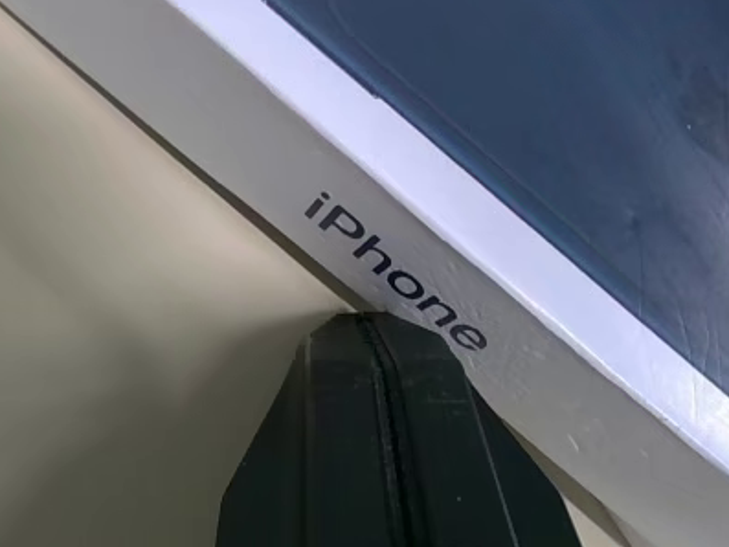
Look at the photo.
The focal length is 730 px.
Camera-to-spot at x=136, y=133 range?
Answer: 9.3cm
Give me the depth of the spot at x=320, y=230.
Answer: 8.7cm
Can you tell how far the spot at x=230, y=57 is from the camera?
Answer: 7.4cm
How far off is the spot at x=96, y=92 from whoever took this picture?
Answer: 9.2cm
distance from camera to the spot at x=505, y=19?
Answer: 9.1cm
